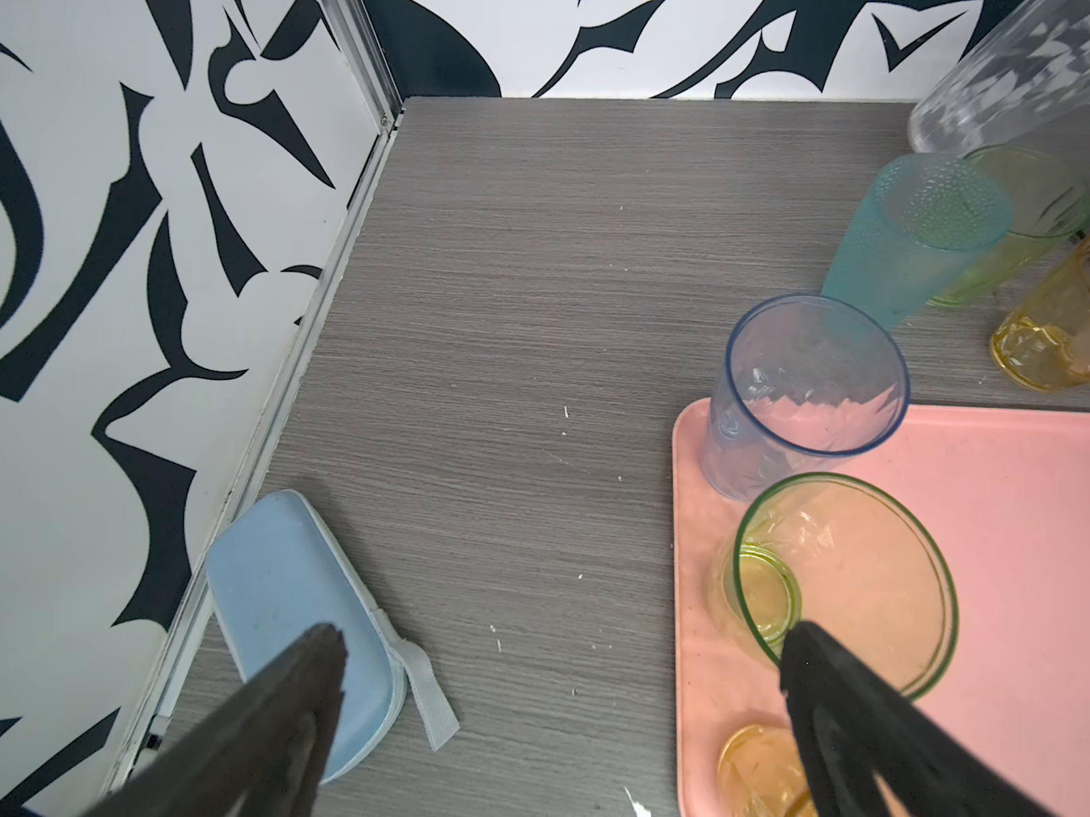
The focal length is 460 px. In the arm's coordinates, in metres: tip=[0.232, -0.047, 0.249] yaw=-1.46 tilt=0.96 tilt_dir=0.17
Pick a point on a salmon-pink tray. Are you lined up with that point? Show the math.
Salmon-pink tray: pixel (1053, 500)
Going straight down, the gripper lands at: (585, 650)
Gap right in the image ≈ 0.329 m
Gap up in the image ≈ 0.083 m
Image right, in the arm's axes = (cos(yaw), sin(yaw)) = (cos(-1.46), sin(-1.46)) = (0.111, -0.994)
Image up, in the arm's axes = (-sin(yaw), cos(yaw)) = (0.994, 0.111)
Move = gap right × image right + gap up × image up = 0.329 × (0.111, -0.994) + 0.083 × (0.994, 0.111) = (0.119, -0.318) m
Target = tip + move = (0.232, -0.047) + (0.119, -0.318) = (0.351, -0.365) m
Length of the move = √(0.119² + (-0.318)²) = 0.340 m
Lined up (within 0.02 m)? 0.340 ≥ 0.02, so no
